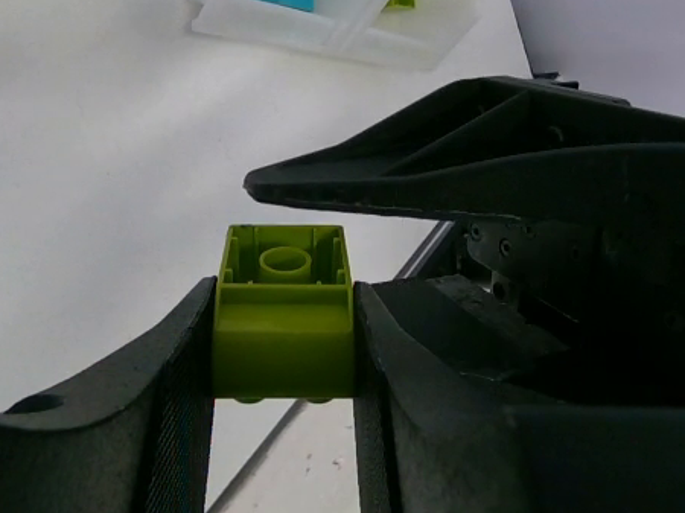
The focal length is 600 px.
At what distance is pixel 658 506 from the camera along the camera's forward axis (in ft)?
0.106

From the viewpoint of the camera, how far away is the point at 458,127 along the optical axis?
0.559 ft

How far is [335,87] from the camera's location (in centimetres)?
48.0

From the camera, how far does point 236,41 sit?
1.333ft

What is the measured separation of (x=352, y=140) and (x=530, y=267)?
0.204ft

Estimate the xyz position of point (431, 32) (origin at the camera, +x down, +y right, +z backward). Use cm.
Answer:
(-18.9, 7.5, -49.5)

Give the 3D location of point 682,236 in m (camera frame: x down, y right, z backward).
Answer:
(-0.004, 0.062, -0.110)

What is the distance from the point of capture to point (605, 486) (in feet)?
0.107

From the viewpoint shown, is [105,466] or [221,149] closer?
[105,466]

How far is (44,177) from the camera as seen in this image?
325mm

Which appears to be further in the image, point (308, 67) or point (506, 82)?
point (308, 67)

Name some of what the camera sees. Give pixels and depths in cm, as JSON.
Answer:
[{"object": "lime green lego", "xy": [285, 308], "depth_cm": 13.2}, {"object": "tray", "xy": [329, 31], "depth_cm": 41.3}]

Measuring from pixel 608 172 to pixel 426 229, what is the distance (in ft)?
1.561

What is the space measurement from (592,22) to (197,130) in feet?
1.653

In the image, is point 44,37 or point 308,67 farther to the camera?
point 308,67

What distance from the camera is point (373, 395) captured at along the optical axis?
93 mm

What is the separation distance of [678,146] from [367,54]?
14.98 inches

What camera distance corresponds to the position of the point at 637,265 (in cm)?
13.5
